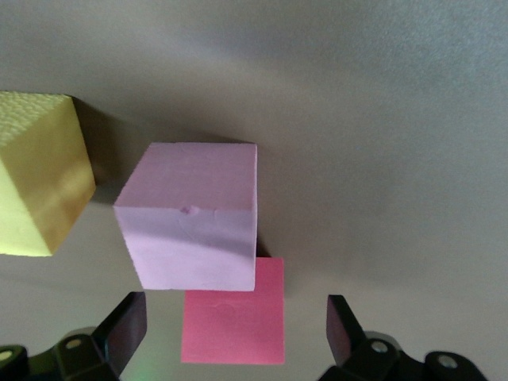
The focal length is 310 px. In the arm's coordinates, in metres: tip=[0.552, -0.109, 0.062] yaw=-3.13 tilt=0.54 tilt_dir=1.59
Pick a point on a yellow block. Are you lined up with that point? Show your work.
Yellow block: pixel (46, 176)
Spot straight below the gripper: (237, 295)
Gap right in the picture ≈ -0.090 m
Gap up in the picture ≈ 0.068 m
Picture right, in the arm's axes = (cos(yaw), sin(yaw)) = (cos(-3.13), sin(-3.13)) = (-1.000, -0.012)
Picture up, in the arm's axes = (-sin(yaw), cos(yaw)) = (0.012, -1.000)
Move = gap right · picture right + gap up · picture up = -0.090 · (-1.000, -0.012) + 0.068 · (0.012, -1.000) = (0.091, -0.067) m
Target = tip + move = (0.552, -0.109) + (0.091, -0.067) = (0.643, -0.176) m
Length of the move = √(0.091² + (-0.067)²) = 0.113 m
Lined up (within 0.02 m)? 0.113 ≥ 0.02, so no
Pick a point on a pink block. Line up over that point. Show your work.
Pink block: pixel (186, 205)
Spot straight below the gripper: (237, 295)
Gap right in the picture ≈ -0.020 m
Gap up in the picture ≈ 0.063 m
Picture right, in the arm's axes = (cos(yaw), sin(yaw)) = (cos(-3.13), sin(-3.13)) = (-1.000, -0.012)
Picture up, in the arm's axes = (-sin(yaw), cos(yaw)) = (0.012, -1.000)
Move = gap right · picture right + gap up · picture up = -0.020 · (-1.000, -0.012) + 0.063 · (0.012, -1.000) = (0.021, -0.063) m
Target = tip + move = (0.552, -0.109) + (0.021, -0.063) = (0.573, -0.172) m
Length of the move = √(0.021² + (-0.063)²) = 0.066 m
Lined up before the move (within 0.02 m)? 0.066 ≥ 0.02, so no
